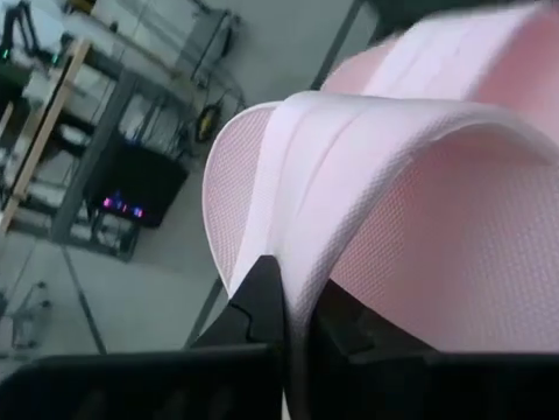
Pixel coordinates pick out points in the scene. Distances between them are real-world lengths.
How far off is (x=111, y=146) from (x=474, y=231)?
2.29 m

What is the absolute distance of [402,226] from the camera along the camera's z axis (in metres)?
0.13

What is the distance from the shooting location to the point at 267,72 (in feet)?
7.09

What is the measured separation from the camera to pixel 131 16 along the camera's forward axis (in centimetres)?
230.7

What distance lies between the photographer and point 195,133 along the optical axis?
2439 mm

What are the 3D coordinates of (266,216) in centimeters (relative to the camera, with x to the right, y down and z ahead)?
(-0.4, 0.2, 11.8)

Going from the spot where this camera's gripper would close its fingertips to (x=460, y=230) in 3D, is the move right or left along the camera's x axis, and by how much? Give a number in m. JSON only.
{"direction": "right", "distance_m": 0.056}

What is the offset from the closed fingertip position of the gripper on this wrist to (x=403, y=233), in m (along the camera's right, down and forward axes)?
(0.039, -0.012, 0.022)

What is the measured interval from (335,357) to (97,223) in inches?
109.61

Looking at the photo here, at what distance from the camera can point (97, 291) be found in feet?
9.28

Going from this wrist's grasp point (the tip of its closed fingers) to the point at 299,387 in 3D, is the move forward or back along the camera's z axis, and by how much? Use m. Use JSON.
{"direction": "back", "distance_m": 0.030}

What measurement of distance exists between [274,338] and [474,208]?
92 mm

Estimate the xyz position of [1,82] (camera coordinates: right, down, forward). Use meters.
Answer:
(-1.568, -0.720, 2.022)

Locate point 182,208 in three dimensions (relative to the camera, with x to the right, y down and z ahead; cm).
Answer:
(-62.6, -1.1, 238.5)

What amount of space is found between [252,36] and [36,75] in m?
1.28

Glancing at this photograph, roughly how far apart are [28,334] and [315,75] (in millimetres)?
3452

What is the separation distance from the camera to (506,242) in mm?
123

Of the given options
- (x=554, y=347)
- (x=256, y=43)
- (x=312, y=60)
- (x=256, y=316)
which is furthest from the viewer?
(x=256, y=43)

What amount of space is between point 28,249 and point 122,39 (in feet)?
9.24

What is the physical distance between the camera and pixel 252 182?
14.3cm

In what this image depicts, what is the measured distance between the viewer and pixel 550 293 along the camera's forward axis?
0.12 meters

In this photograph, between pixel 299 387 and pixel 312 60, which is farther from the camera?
pixel 312 60

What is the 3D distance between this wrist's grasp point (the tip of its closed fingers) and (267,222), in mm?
19

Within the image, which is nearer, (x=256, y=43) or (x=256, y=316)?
(x=256, y=316)

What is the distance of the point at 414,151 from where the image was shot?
0.07 metres

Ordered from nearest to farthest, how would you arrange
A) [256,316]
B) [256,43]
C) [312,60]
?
1. [256,316]
2. [312,60]
3. [256,43]
